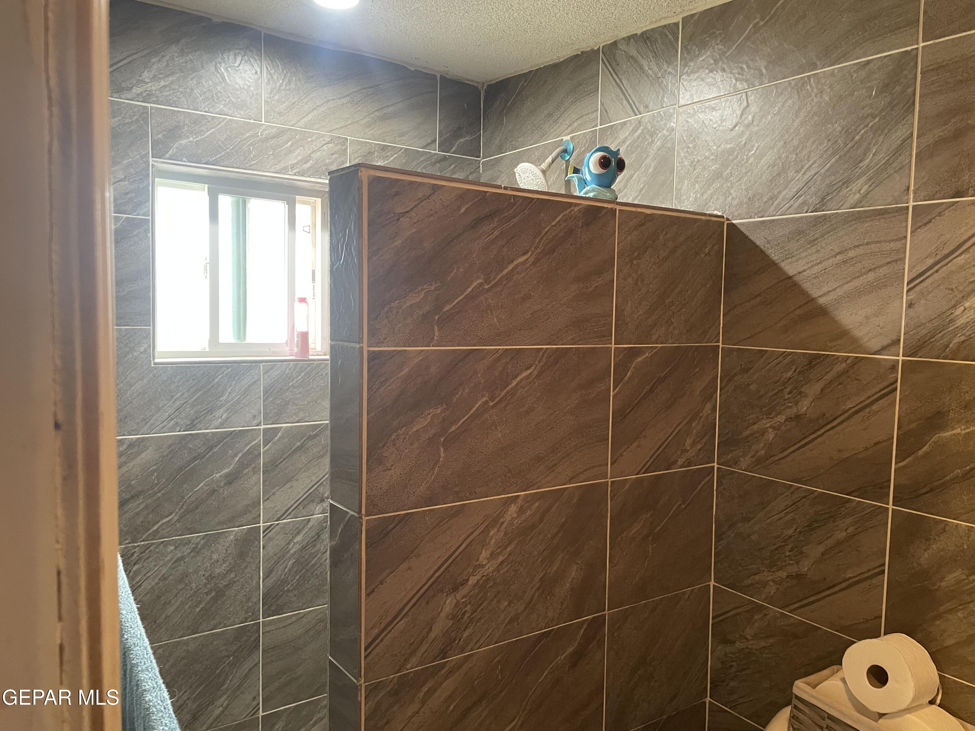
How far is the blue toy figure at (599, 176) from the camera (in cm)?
166.7
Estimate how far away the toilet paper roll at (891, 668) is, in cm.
138.8
